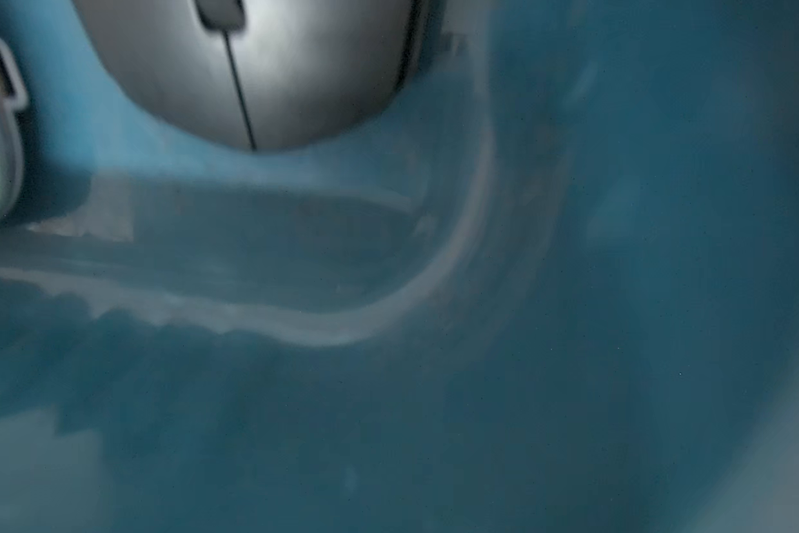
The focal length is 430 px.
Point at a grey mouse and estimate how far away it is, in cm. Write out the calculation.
Pixel: (257, 30)
Edge pixels: (90, 38), (420, 38)
Size in pixels = 420 − 90 = 330 px
Real size ≈ 5.0 cm
Depth = focal length × real size / size in pixels = 430 × 5.0 / 330 = 6.5 cm
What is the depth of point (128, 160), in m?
0.09
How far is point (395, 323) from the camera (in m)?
0.09
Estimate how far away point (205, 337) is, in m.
0.09
